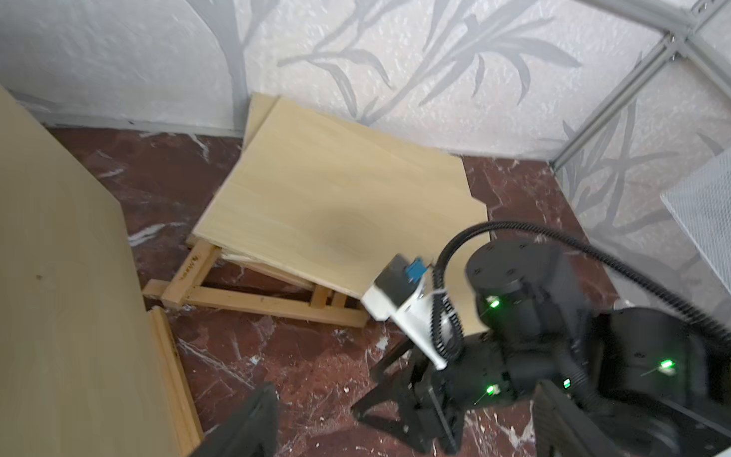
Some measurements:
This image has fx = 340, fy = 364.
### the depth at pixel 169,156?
56.8 centimetres

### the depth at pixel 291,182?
50.8 centimetres

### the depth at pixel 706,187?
53.7 centimetres

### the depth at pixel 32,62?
50.3 centimetres

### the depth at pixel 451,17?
53.0 centimetres

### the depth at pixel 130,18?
47.3 centimetres

